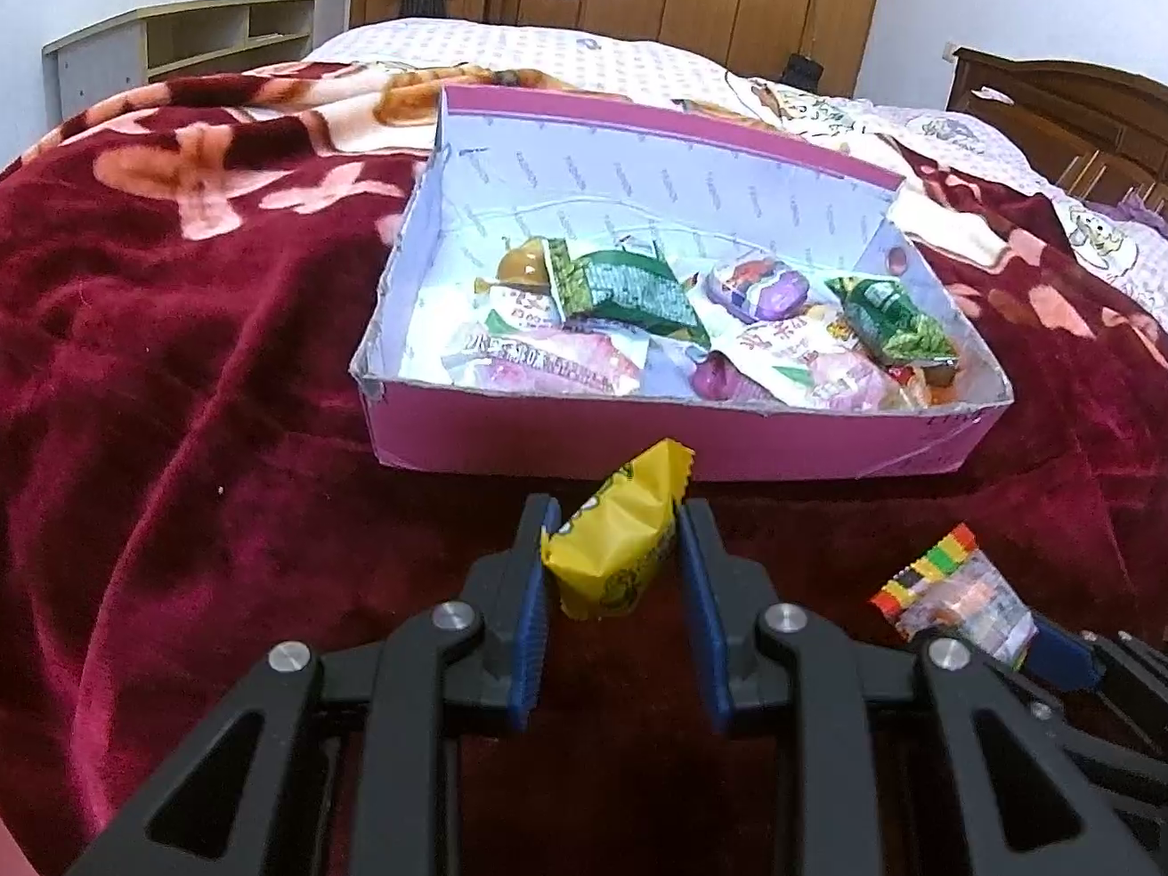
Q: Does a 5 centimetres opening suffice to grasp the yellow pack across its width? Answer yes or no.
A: yes
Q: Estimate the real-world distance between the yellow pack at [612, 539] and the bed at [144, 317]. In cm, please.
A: around 22.8 centimetres
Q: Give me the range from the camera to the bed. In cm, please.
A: around 17.8 centimetres
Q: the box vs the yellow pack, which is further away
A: the box
